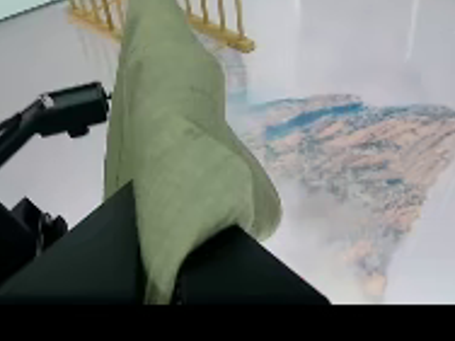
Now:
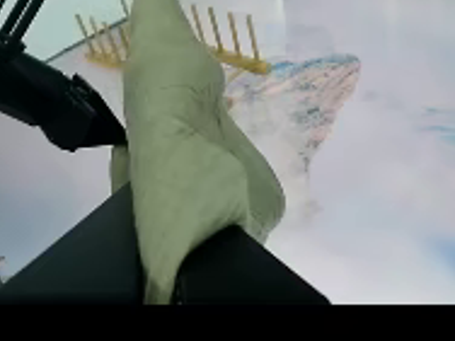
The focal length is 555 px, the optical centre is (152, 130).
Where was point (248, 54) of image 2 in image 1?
[232, 28]
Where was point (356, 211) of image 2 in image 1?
[308, 208]
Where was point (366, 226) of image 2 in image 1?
[315, 225]
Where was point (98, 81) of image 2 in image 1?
[71, 38]
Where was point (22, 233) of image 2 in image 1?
out of view
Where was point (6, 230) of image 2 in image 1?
out of view
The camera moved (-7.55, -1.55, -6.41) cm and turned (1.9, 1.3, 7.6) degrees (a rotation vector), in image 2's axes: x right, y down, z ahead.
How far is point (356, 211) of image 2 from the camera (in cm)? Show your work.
Match in image 1: (308, 208)
Lens distortion: small
With the camera's turn undone = (308, 208) rotated by (-1.9, -1.3, -7.6) degrees = (305, 206)
Disparity in x = 305 - 356 = -51 px
Pixels from centre = 305 - 152 = 153 px
Depth = (focal length * move right - pixels from centre * move ahead) / disparity = (555 * (-7.55) - 153 * (-6.41)) / (-51) = (-4190.25 - (-980.73)) / (-51) = -3209.52 / (-51) = 62.9 cm
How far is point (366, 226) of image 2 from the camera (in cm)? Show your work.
Match in image 1: (315, 225)
Lens distortion: small
With the camera's turn undone = (315, 225) rotated by (-1.9, -1.3, -7.6) degrees = (315, 222)
Disparity in x = 315 - 366 = -51 px
Pixels from centre = 315 - 152 = 163 px
Depth = (focal length * move right - pixels from centre * move ahead) / disparity = (555 * (-7.55) - 163 * (-6.41)) / (-51) = (-4190.25 - (-1044.83)) / (-51) = -3145.42 / (-51) = 61.7 cm
